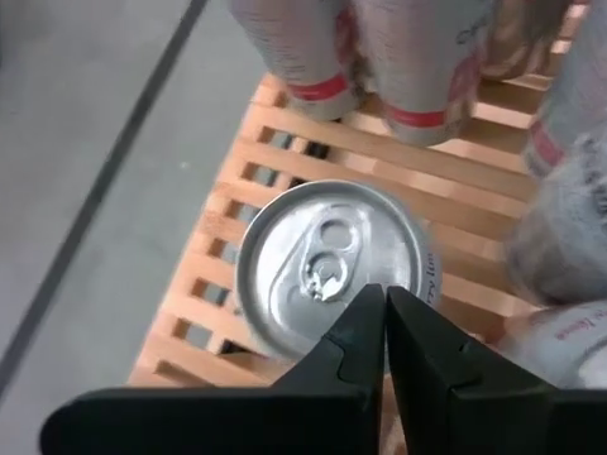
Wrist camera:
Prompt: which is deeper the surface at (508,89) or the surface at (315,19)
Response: surface at (508,89)

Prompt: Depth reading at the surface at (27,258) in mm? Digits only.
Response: 1614

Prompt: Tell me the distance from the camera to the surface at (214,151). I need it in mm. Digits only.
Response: 1484

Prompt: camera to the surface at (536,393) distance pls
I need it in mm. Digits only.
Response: 35

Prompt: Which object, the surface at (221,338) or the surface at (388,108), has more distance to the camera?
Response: surface at (221,338)

